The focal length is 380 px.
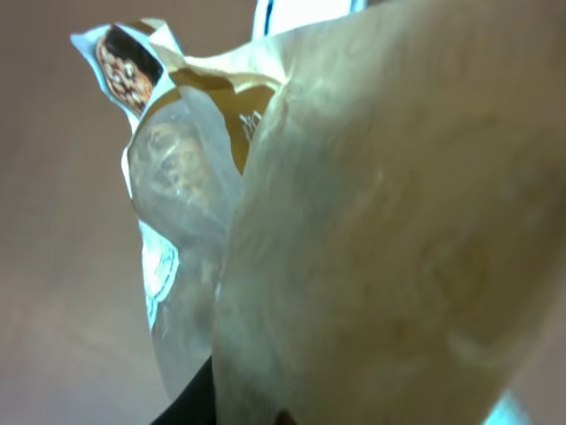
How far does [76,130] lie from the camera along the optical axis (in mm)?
359

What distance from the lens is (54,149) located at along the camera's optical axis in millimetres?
354

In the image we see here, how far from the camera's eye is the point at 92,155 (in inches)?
13.93

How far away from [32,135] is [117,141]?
0.251 ft

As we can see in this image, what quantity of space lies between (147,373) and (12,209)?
185mm

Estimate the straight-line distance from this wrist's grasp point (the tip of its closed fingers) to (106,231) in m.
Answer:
0.29

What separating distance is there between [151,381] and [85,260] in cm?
11.6

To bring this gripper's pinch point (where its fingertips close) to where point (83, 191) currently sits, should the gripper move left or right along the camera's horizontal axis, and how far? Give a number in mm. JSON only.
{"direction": "left", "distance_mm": 181}

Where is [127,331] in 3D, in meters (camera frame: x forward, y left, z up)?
(0.322, 0.128, -0.098)

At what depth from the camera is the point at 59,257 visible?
0.33 meters

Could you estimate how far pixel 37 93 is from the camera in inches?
14.40

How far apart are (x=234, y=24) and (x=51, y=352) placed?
342 millimetres

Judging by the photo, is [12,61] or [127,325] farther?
[12,61]

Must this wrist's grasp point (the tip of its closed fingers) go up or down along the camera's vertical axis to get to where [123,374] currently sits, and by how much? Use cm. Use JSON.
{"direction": "down", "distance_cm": 9.7}

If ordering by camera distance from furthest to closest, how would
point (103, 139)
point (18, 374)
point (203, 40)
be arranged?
point (203, 40) → point (103, 139) → point (18, 374)

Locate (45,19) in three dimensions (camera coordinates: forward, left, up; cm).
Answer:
(38.4, 23.4, 19.0)

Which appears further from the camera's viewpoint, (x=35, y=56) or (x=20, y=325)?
(x=35, y=56)

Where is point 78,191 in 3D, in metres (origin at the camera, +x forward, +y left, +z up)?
(0.346, 0.181, 0.018)

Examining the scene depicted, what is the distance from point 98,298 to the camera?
327mm

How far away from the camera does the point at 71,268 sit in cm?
33.2

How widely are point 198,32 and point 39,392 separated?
0.35 metres

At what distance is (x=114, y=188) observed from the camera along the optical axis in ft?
1.14

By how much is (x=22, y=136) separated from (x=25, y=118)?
1.8 cm

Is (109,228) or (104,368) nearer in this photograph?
(104,368)

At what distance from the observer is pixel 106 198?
345 millimetres

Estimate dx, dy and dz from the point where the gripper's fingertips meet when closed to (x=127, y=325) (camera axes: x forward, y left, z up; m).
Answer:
(0.228, 0.132, -0.059)

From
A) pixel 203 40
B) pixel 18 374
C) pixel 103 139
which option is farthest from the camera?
pixel 203 40
